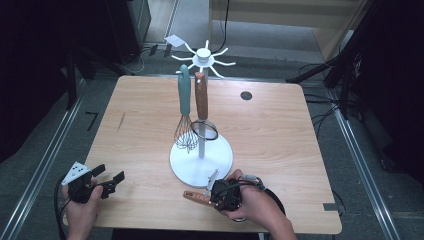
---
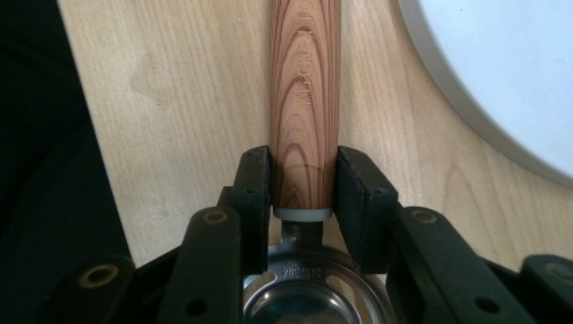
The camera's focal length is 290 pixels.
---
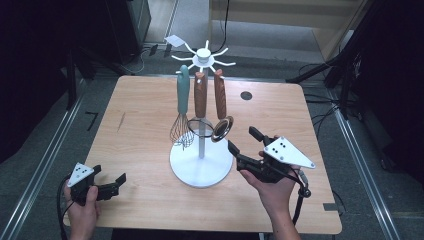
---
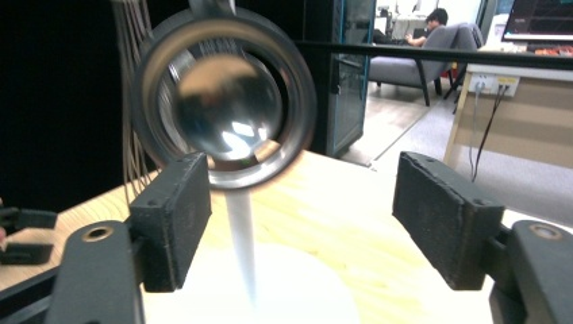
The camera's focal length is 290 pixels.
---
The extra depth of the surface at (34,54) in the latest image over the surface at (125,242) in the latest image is 84 cm.
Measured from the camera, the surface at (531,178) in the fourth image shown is 176 cm away.
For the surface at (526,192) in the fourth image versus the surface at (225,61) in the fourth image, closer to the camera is the surface at (225,61) in the fourth image.
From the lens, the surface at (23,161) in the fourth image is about 98 cm away.
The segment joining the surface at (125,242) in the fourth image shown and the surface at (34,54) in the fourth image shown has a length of 118 cm.
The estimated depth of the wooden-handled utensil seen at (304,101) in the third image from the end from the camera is 8 cm.
